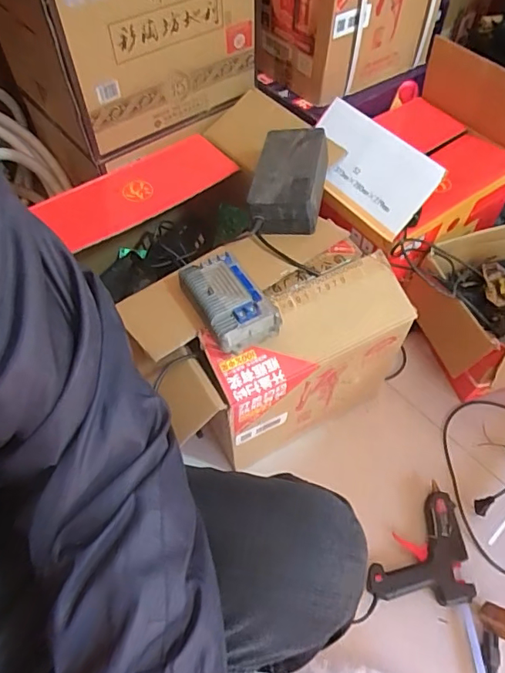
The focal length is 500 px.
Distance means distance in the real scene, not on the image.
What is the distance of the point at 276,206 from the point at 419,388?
19.15 inches

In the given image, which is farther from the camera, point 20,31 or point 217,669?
point 20,31

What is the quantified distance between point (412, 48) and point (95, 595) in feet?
3.61

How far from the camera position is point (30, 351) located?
0.25m

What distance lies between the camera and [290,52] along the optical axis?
3.026 ft

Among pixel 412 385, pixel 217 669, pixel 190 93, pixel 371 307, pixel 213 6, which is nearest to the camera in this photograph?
pixel 217 669

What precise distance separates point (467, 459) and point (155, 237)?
75.3 cm

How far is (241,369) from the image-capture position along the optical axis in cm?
67.2

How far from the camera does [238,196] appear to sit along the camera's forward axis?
959mm

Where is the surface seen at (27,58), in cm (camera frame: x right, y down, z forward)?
(-37.9, -47.0, 81.3)

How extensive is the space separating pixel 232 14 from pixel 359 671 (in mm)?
1038

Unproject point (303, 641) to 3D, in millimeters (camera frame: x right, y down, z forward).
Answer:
(34, 199, 340)

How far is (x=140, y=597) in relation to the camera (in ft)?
0.95

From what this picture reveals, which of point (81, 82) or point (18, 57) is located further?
point (18, 57)

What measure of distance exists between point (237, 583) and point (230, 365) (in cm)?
35.6

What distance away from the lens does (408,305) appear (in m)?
0.71

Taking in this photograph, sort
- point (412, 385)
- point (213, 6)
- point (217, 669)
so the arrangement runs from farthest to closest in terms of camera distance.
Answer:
point (412, 385) > point (213, 6) > point (217, 669)

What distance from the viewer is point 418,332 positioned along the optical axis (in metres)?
1.02

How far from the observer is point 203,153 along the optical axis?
0.93 metres

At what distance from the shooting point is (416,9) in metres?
0.91

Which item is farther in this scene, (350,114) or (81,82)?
(350,114)

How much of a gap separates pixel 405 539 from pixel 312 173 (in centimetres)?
60.7

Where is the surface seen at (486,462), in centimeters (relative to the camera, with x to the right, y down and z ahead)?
(42.0, 22.3, 89.9)
